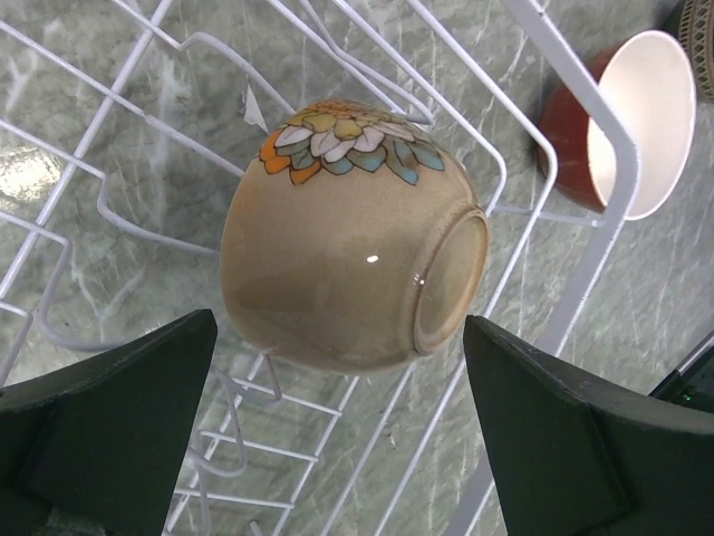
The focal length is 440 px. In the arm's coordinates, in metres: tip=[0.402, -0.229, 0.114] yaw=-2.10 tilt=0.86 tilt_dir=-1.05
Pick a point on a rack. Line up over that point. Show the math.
Rack: pixel (241, 391)
Spot straight below the gripper: (338, 322)
Offset right in the picture ~ -0.010 m
Offset up in the picture ~ -0.062 m
Picture right, in the arm's axes = (cos(yaw), sin(yaw)) = (cos(-2.10), sin(-2.10)) = (-0.505, -0.863)
Picture up, in the arm's axes = (-sin(yaw), cos(yaw)) = (0.863, -0.505)
Move = offset right * picture right + offset up * picture up = -0.010 * (-0.505, -0.863) + (-0.062) * (0.863, -0.505) = (-0.048, 0.040) m
New position = tip + move = (0.402, -0.229) + (-0.048, 0.040) = (0.354, -0.189) m
Length of the move = sqrt((-0.048)**2 + 0.040**2) = 0.062 m
Lined up before the move (within 0.02 m)? 0.062 >= 0.02, so no
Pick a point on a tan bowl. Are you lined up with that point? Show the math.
Tan bowl: pixel (355, 245)
Spot straight below the gripper: (338, 322)
Offset right in the picture ~ 0.000 m
Offset up in the picture ~ 0.028 m
Picture right, in the arm's axes = (cos(yaw), sin(yaw)) = (cos(-2.10), sin(-2.10)) = (-0.505, -0.863)
Picture up, in the arm's axes = (-sin(yaw), cos(yaw)) = (0.863, -0.505)
Move = offset right * picture right + offset up * picture up = 0.000 * (-0.505, -0.863) + 0.028 * (0.863, -0.505) = (0.024, -0.014) m
New position = tip + move = (0.402, -0.229) + (0.024, -0.014) = (0.426, -0.243) m
Length of the move = sqrt(0.024**2 + (-0.014)**2) = 0.028 m
Lined up (within 0.02 m)? 0.028 >= 0.02, so no
